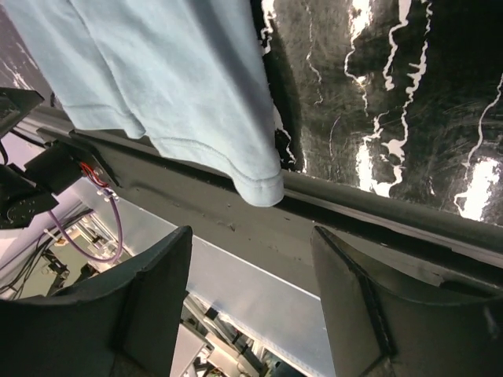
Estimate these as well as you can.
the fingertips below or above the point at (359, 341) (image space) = above
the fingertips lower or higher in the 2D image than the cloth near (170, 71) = lower
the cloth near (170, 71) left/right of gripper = left
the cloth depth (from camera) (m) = 0.180
